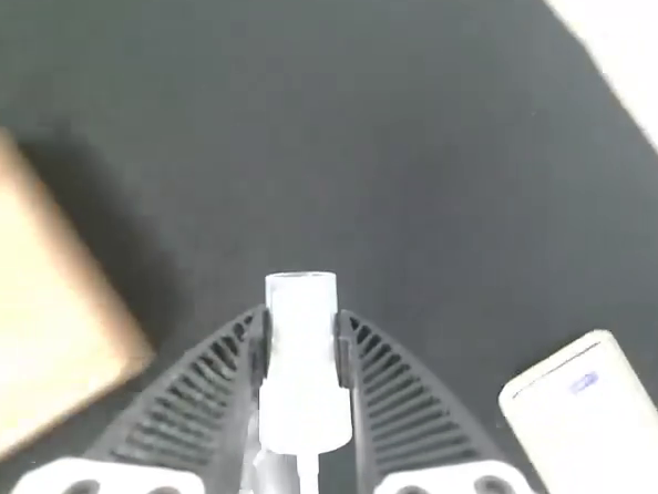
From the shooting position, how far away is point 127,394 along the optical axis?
0.881ft

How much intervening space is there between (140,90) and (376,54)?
0.141m

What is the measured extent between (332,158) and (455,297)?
10.9 cm

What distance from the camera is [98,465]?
3.08 inches

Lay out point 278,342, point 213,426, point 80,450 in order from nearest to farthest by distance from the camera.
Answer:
1. point 213,426
2. point 278,342
3. point 80,450

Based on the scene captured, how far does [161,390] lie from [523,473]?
0.256m

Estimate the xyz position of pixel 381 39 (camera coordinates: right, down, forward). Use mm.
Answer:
(32, -128, 309)

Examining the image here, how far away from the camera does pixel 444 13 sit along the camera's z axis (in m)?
0.316

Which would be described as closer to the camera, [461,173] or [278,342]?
[278,342]

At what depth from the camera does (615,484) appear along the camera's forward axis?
28.8 cm

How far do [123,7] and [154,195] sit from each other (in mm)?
112

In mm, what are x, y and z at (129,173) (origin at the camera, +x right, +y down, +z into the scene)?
(-112, -41, 282)

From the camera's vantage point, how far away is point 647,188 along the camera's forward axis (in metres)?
0.316

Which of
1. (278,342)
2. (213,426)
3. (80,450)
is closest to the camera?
(213,426)

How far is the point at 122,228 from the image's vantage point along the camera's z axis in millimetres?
279

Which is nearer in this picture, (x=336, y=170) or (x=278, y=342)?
(x=278, y=342)

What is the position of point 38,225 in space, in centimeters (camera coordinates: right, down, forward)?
(-15.2, -1.1, 26.4)

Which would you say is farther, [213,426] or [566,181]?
[566,181]

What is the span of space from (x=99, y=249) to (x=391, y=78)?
197 mm

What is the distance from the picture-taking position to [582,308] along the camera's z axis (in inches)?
11.89

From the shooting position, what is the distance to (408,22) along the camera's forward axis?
312 millimetres

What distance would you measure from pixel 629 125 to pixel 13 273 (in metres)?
0.374

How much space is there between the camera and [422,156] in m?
0.305
